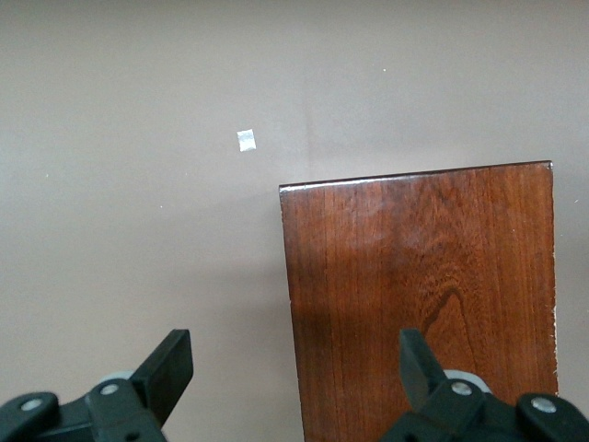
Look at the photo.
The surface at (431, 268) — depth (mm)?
It's about 340 millimetres away.
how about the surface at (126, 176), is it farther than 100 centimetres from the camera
no
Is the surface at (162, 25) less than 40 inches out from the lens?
yes
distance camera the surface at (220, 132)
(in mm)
The camera is 540 millimetres from the surface at (220, 132).
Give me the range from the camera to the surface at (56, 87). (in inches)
The camera is 21.2 inches from the surface at (56, 87).
